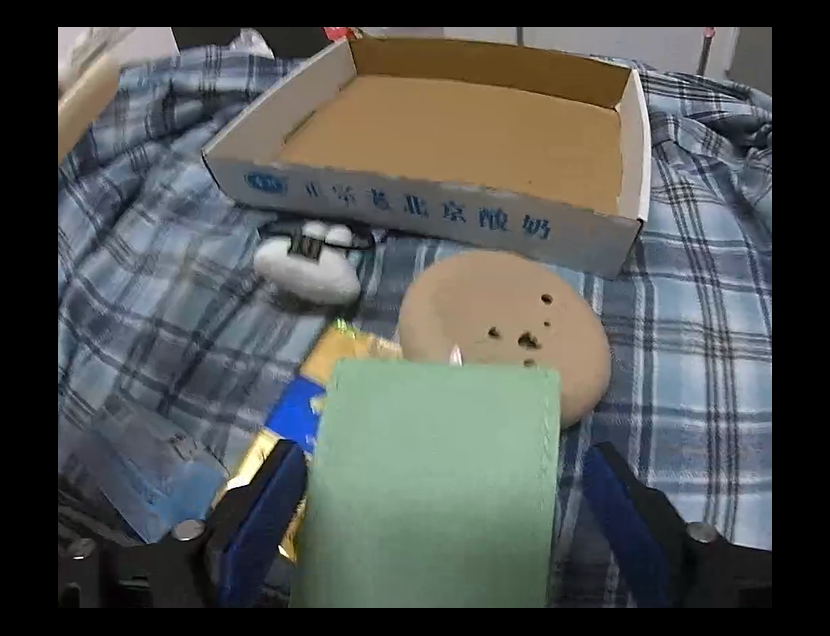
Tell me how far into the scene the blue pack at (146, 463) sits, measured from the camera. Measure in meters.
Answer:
About 0.126 metres from the camera.
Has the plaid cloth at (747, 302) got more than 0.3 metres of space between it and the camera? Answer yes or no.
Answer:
No
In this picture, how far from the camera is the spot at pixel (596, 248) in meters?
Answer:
That's 0.168 metres.
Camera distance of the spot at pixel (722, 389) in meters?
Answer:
Roughly 0.141 metres from the viewpoint.
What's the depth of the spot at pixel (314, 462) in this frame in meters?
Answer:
Approximately 0.109 metres.
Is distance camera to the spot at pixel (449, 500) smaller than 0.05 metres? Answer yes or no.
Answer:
No
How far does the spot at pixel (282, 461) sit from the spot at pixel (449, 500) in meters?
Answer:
Just about 0.043 metres.
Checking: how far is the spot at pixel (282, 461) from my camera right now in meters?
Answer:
Depth: 0.095 metres.
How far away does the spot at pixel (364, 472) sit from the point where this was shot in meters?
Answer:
It's 0.105 metres away.
